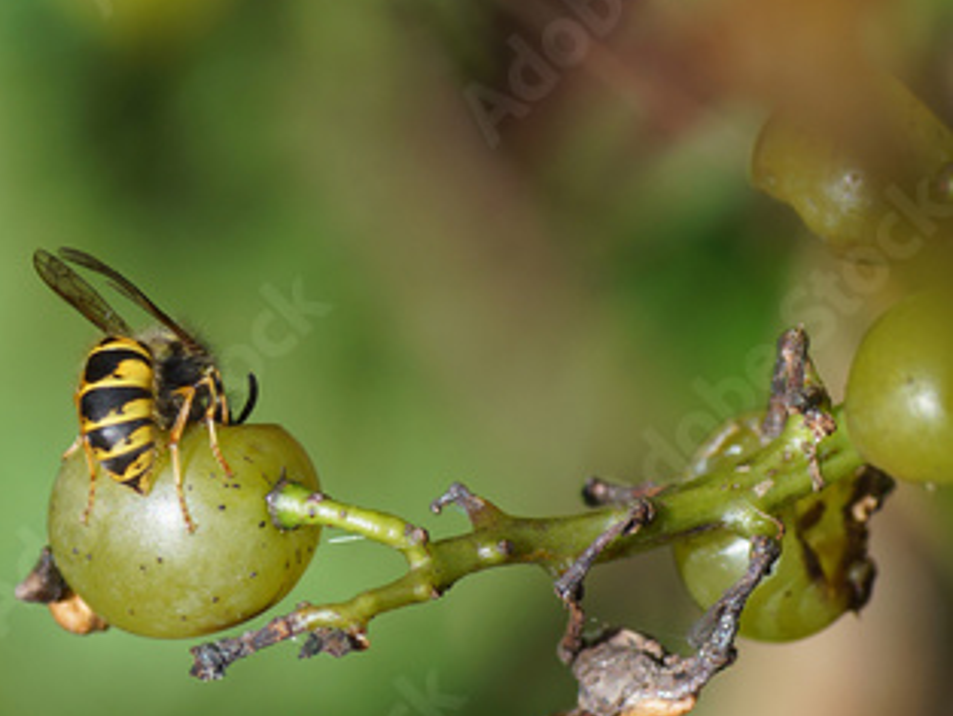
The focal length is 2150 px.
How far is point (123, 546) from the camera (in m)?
0.133
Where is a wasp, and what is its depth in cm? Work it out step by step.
Position in the image: (138, 382)
Endpoints: (77, 251), (196, 528)
Apparent size = √((196 − 77)² + (528 − 251)²) = 301 px
Actual size ≈ 2.0 cm
Distance from the camera = focal length × actual size ÷ apparent size = 2150 × 2.0 ÷ 301 = 14.3 cm
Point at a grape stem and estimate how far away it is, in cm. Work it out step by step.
Position in the image: (564, 537)
Endpoints: (193, 653), (844, 434)
Apparent size = √((844 − 193)² + (653 − 434)²) = 687 px
Actual size ≈ 4.3 cm
Distance from the camera = focal length × actual size ÷ apparent size = 2150 × 4.3 ÷ 687 = 13.5 cm
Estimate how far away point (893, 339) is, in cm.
12.9
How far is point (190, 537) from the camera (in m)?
0.133
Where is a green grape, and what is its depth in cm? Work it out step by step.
Position in the image: (168, 552)
Endpoints: (59, 568), (318, 485)
Apparent size = √((318 − 59)² + (568 − 485)²) = 272 px
Actual size ≈ 1.7 cm
Distance from the camera = focal length × actual size ÷ apparent size = 2150 × 1.7 ÷ 272 = 13.4 cm
